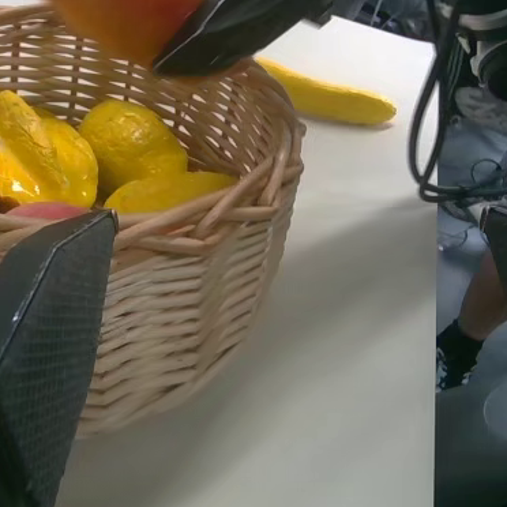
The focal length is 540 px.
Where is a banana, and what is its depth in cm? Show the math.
Pixel: (329, 98)
Endpoints: (316, 120), (328, 82)
Size in pixels = sqrt((328 - 316)**2 + (120 - 82)**2) = 40 px
Real size ~ 3.4 cm
Depth = focal length * real size / size in pixels = 540 * 3.4 / 40 = 45.9 cm
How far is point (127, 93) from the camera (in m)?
0.32
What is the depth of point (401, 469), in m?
0.23
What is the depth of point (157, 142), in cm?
29.5
